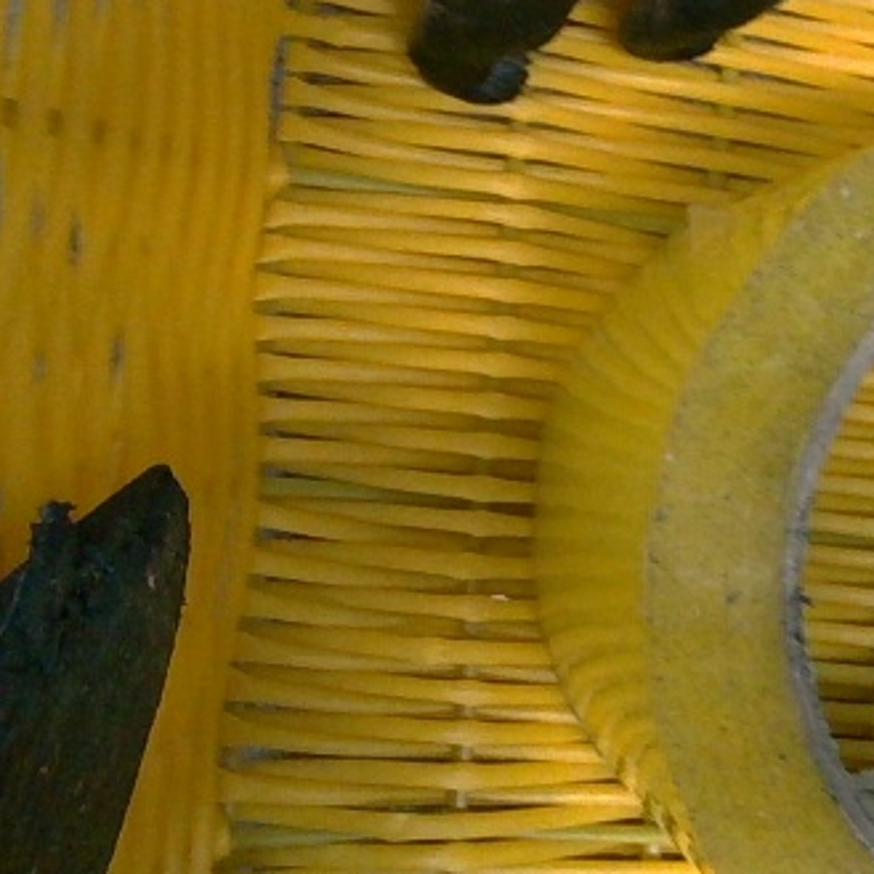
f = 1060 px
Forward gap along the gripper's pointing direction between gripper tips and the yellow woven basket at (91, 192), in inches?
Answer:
Approximately 1.0 in.
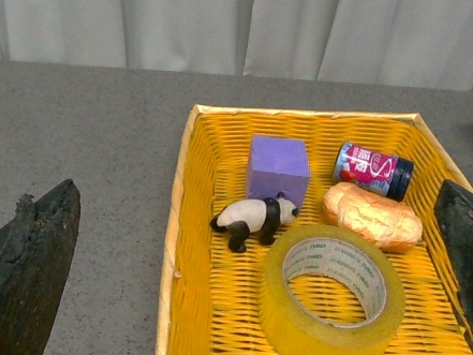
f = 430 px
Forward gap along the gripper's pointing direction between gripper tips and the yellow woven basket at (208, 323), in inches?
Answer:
Approximately 5.5 in.
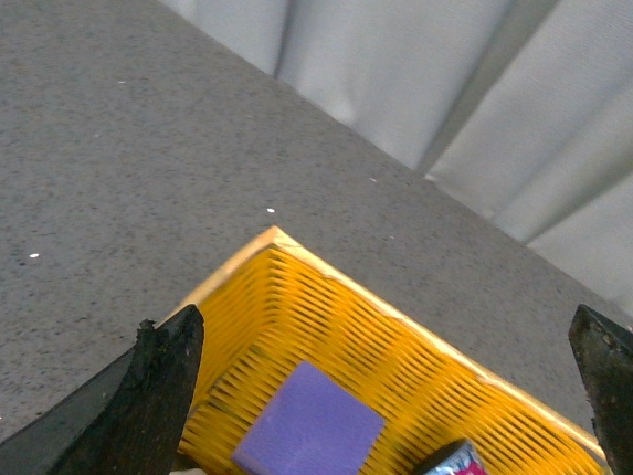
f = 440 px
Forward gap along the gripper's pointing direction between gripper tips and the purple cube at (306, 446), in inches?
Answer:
Approximately 2.5 in.
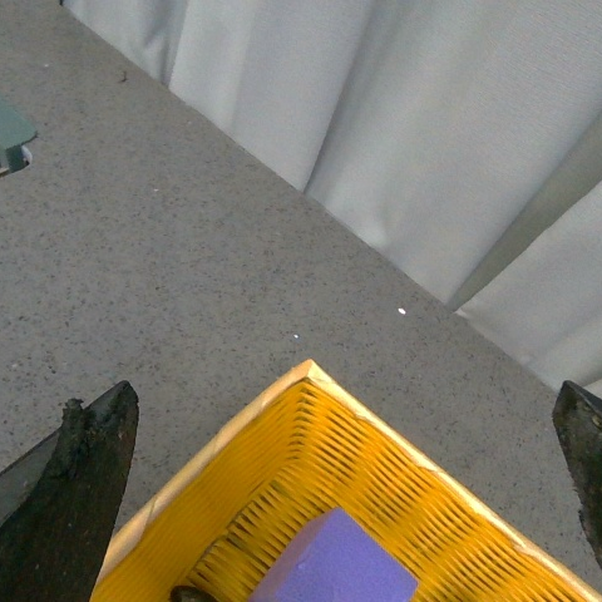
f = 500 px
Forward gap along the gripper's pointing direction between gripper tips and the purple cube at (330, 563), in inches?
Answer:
Approximately 3.0 in.
